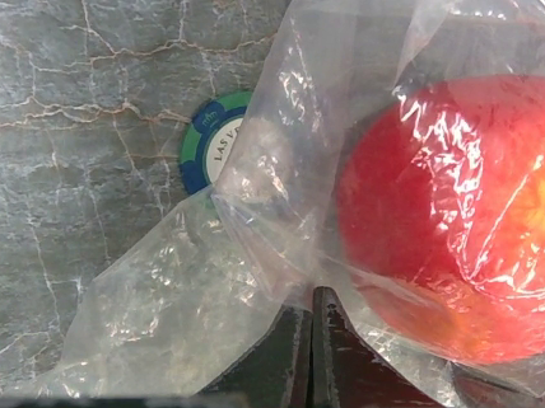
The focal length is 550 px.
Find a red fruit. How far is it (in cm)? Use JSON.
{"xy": [493, 200], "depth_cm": 13.4}
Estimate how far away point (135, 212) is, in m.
0.155
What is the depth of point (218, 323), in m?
0.168
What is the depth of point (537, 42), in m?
0.187
